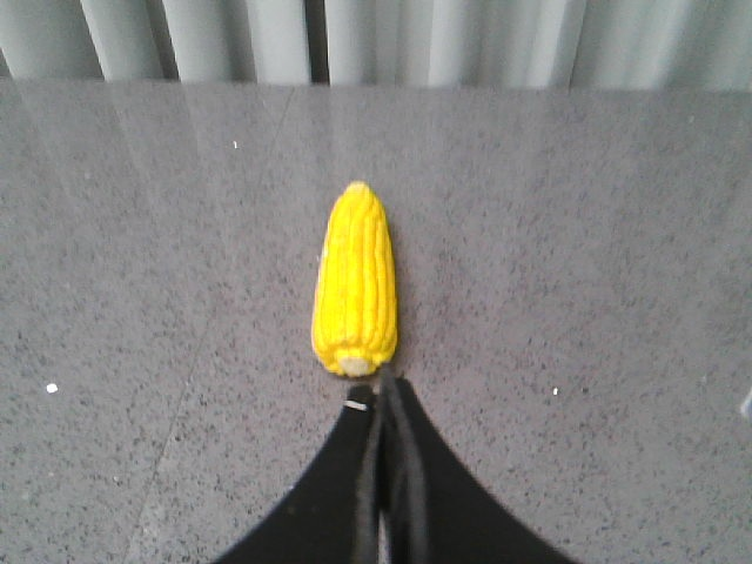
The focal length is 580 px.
how far forward must the claw go to be level with the corn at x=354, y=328
Tell me briefly. 19.3 centimetres along the approach axis.
For alignment with the corn, what lateral step should the arm take? Answer in a sentence. It comes to 1.5 centimetres to the left.
